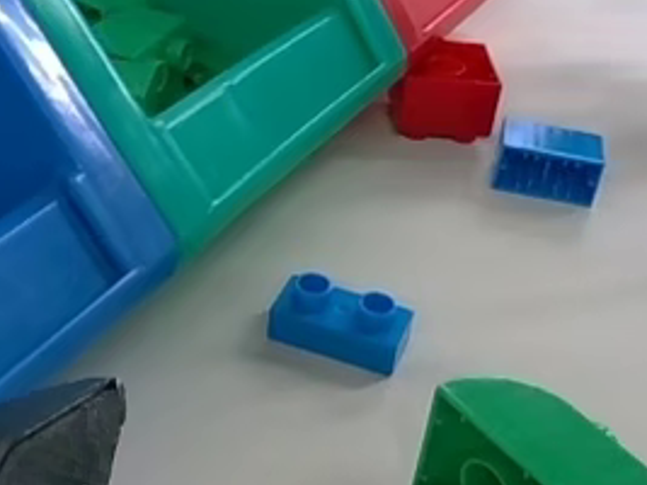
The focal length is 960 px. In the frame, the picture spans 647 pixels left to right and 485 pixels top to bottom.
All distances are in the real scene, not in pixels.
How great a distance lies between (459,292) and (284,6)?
94mm

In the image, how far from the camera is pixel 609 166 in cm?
30.4

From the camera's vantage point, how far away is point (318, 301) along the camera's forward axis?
0.688ft

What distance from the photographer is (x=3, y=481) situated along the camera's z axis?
0.07 meters

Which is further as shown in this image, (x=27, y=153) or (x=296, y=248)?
(x=296, y=248)

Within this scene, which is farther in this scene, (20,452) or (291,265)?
(291,265)

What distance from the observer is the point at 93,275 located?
173 mm

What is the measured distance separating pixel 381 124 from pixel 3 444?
0.24 m

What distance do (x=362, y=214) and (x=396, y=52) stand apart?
4.5cm

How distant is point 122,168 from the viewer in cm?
18.2

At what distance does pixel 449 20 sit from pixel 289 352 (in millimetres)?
136

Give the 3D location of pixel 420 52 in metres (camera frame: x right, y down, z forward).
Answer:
(0.029, -0.055, 0.288)

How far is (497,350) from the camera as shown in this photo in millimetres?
223

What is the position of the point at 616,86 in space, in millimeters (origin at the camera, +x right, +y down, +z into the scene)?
(106, -56, 351)

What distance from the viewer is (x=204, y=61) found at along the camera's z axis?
28.1cm

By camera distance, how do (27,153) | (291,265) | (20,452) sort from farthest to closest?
(291,265) > (27,153) > (20,452)

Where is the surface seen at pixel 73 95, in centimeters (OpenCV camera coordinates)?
(-4.4, -2.6, 17.8)

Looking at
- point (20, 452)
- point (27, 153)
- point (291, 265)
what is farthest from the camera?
point (291, 265)

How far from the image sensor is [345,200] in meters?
0.27

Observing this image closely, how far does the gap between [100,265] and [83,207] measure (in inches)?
0.42

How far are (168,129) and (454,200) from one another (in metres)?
0.10

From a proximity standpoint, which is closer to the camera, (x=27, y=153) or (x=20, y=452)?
(x=20, y=452)

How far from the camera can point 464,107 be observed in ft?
0.96
